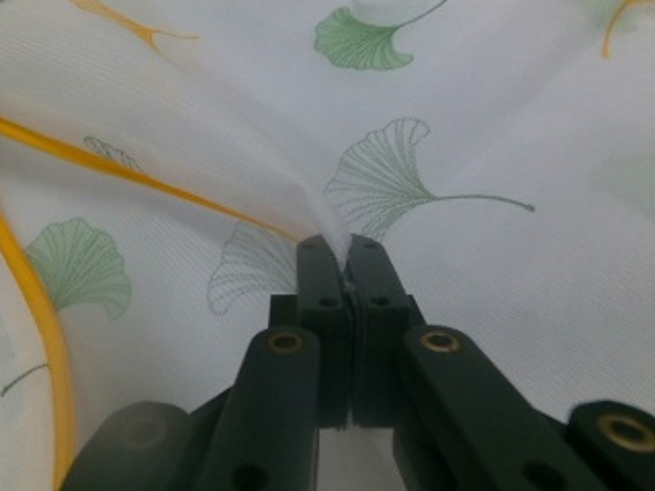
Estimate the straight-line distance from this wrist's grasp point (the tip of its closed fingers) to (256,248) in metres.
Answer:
0.032

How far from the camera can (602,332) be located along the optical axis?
0.419 feet

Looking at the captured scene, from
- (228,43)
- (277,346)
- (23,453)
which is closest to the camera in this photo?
(277,346)

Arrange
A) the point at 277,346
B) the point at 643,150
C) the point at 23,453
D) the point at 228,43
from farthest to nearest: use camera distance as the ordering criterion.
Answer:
1. the point at 228,43
2. the point at 643,150
3. the point at 23,453
4. the point at 277,346

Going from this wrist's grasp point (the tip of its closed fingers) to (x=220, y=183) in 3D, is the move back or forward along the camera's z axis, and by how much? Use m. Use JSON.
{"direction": "forward", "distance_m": 0.031}

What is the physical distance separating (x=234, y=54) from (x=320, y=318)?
5.86 inches

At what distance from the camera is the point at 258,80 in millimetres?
180

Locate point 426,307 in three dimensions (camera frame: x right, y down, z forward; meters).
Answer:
(0.029, 0.019, 0.134)

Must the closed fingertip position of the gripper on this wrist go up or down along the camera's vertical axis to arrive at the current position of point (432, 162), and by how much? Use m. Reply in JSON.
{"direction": "up", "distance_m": 0.037}

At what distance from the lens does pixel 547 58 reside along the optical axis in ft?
0.569

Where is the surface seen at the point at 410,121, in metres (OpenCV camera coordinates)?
(0.030, -0.045, 0.165)

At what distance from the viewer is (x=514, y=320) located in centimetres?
13.1

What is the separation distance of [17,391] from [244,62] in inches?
5.83

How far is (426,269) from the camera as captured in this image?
14.0 centimetres

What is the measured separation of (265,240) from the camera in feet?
0.444

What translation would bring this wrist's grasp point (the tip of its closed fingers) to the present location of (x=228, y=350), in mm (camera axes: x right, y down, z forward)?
(-29, 21, 9)

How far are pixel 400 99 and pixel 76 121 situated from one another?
0.405 feet

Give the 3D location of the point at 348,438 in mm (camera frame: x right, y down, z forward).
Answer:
(5, 42, 96)

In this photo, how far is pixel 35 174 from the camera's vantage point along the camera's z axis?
0.166 metres

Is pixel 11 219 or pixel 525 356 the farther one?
pixel 11 219

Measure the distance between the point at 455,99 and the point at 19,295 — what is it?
0.560 feet

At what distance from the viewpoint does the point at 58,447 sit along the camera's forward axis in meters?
0.123

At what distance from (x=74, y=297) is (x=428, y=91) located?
147 millimetres

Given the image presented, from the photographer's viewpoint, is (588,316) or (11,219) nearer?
(588,316)

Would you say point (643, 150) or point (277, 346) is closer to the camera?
point (277, 346)

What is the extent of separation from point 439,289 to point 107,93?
13.6 cm

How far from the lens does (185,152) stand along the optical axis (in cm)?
14.8
